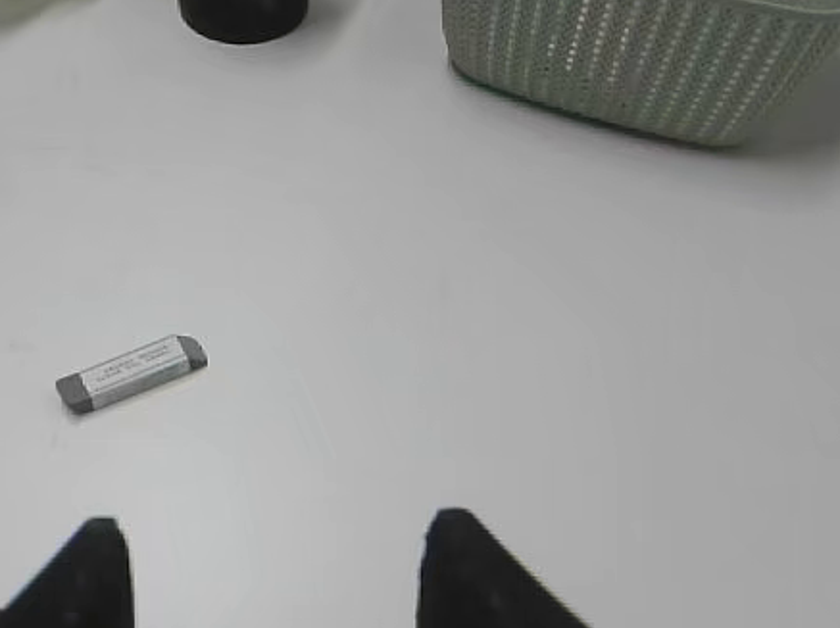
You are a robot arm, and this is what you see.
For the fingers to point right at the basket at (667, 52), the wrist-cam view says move up.
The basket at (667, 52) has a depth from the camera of 43.5 centimeters.
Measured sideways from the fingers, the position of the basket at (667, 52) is 18.4 centimeters right.
